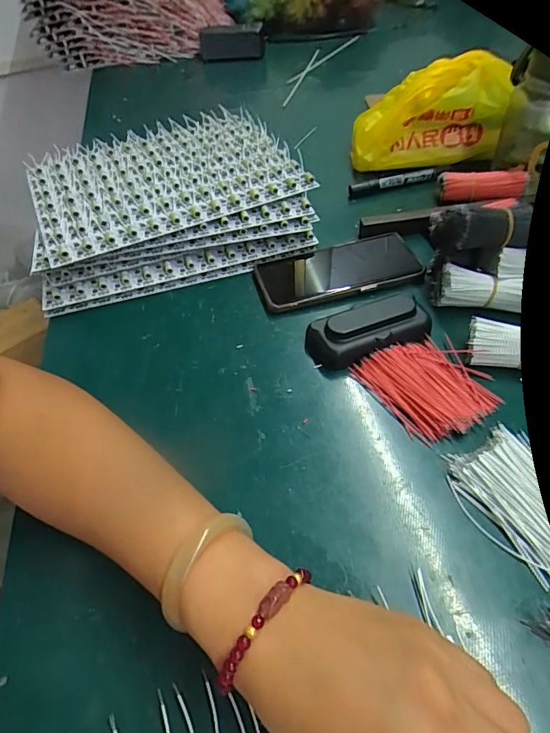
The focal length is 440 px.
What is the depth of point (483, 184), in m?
0.49
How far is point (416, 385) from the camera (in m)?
0.35
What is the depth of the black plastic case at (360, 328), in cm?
38.7
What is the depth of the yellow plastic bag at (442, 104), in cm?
55.7
